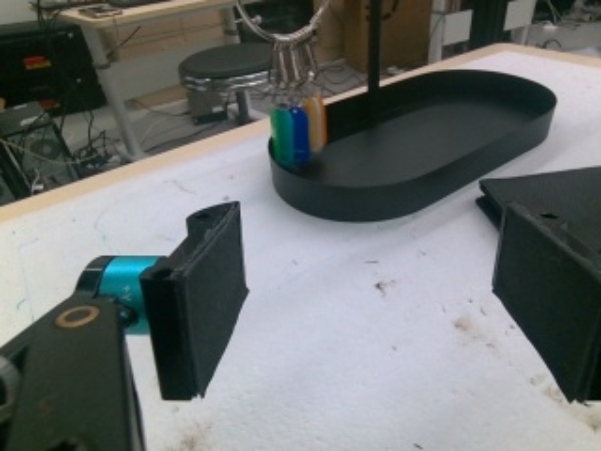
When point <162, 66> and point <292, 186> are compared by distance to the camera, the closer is point <292, 186>.
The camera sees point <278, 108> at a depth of 337 mm.
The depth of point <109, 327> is 66 mm.
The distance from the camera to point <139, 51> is 1616 mm.
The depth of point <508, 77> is 422 mm.
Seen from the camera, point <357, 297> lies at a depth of 235 mm.
